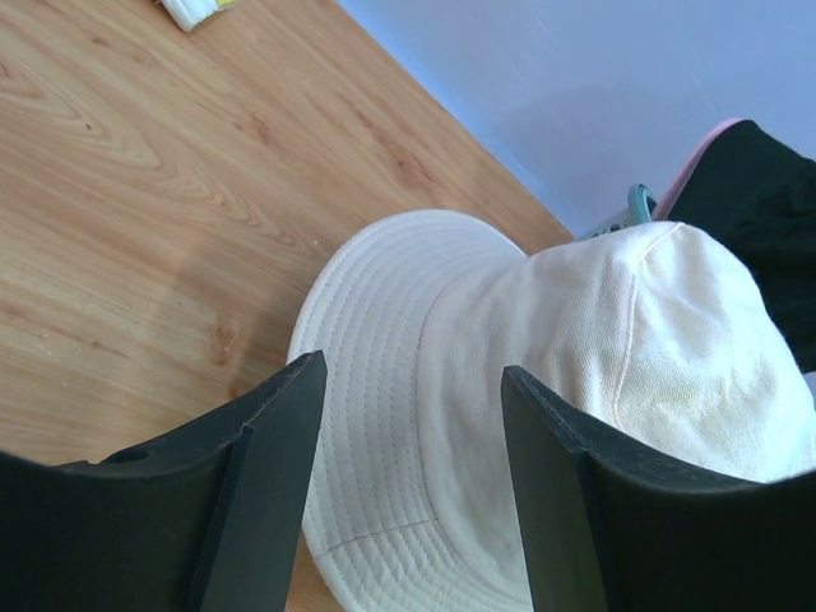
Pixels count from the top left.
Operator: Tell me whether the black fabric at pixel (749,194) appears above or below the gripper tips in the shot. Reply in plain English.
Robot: In the shot, the black fabric at pixel (749,194) is above the gripper tips.
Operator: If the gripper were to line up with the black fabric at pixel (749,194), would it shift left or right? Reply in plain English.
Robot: Looks like right.
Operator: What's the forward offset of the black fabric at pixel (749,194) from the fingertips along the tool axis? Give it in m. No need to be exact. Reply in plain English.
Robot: 0.30 meters from the fingertips.
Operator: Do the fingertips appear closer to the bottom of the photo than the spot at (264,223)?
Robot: Yes.
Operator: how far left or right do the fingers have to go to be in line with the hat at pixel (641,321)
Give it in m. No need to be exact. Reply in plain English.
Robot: Best guess: 0.08 meters right.
